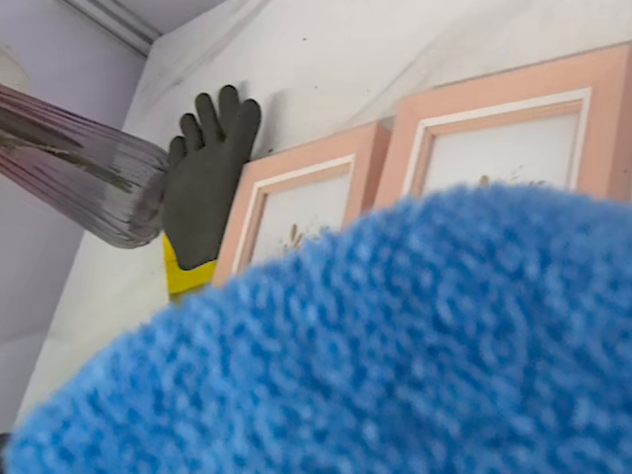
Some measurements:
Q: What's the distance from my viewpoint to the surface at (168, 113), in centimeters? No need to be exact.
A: Close to 76 centimeters.
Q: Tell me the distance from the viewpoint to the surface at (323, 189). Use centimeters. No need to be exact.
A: The surface at (323, 189) sits about 47 centimeters away.
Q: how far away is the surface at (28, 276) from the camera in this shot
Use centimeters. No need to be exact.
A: About 78 centimeters from the camera.
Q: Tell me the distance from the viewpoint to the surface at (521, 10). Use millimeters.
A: Maybe 401 millimeters.
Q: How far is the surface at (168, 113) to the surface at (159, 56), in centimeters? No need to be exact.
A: Looks like 13 centimeters.
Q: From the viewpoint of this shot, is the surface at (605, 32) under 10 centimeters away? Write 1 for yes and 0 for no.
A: 0
